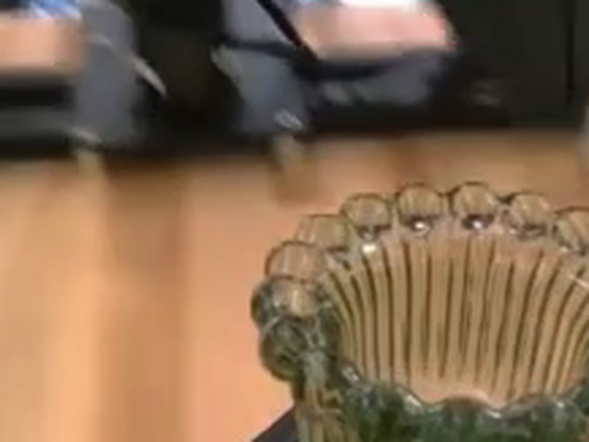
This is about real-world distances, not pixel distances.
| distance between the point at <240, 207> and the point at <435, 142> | 129 millimeters. |
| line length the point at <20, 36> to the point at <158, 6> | 213 millimeters. |
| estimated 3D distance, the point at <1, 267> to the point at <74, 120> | 102 millimeters. |
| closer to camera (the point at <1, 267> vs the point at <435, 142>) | The point at <1, 267>. |
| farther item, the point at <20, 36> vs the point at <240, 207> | The point at <20, 36>. |
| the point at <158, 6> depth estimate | 483 millimeters. |
